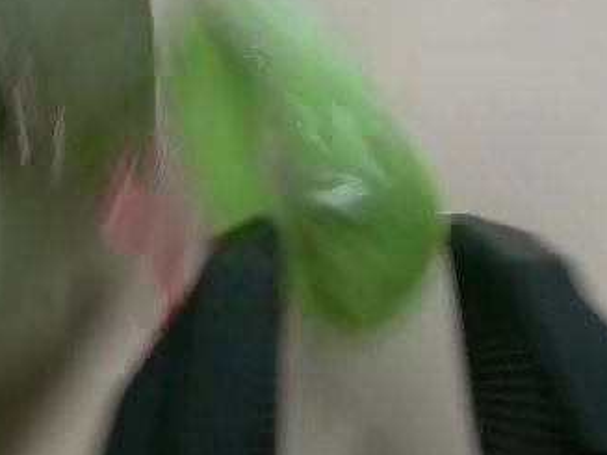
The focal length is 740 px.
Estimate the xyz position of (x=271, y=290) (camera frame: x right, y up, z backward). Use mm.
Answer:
(-3, -7, -79)

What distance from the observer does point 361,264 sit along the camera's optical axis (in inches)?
3.95

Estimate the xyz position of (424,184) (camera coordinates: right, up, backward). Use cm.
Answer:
(1.7, 0.6, -10.2)

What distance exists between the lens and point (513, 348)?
77 millimetres

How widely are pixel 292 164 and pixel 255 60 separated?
19 mm

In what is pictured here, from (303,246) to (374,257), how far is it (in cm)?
1.0

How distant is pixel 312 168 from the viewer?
10.0 cm

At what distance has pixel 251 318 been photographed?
0.074 m

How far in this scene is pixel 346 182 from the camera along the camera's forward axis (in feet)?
0.322

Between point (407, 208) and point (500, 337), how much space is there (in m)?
0.024

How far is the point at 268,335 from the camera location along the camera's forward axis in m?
0.073

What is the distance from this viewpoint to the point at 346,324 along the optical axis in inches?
4.27

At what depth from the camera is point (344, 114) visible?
102 millimetres

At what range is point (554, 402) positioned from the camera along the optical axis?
6.8 centimetres

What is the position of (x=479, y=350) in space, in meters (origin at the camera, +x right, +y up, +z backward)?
(0.021, -0.014, -0.087)
